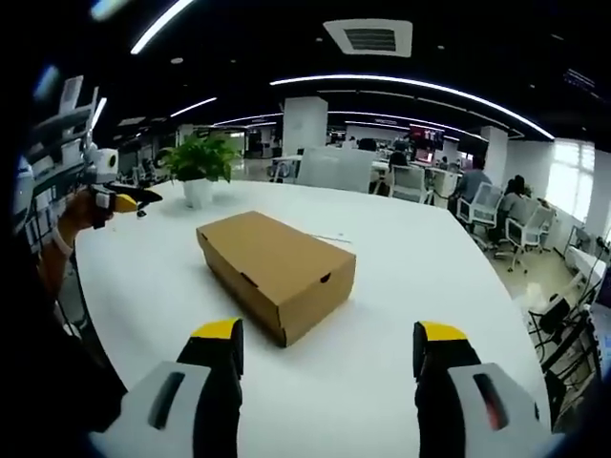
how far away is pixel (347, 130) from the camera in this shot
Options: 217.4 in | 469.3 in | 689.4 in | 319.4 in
217.4 in

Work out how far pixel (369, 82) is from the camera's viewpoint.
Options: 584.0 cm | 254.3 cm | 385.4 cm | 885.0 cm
385.4 cm

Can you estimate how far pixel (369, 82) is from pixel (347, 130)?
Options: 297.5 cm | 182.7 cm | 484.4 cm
182.7 cm

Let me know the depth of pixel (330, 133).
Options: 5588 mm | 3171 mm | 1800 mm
5588 mm

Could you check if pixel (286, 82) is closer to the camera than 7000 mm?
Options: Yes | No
Yes

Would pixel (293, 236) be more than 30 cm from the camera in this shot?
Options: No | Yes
Yes

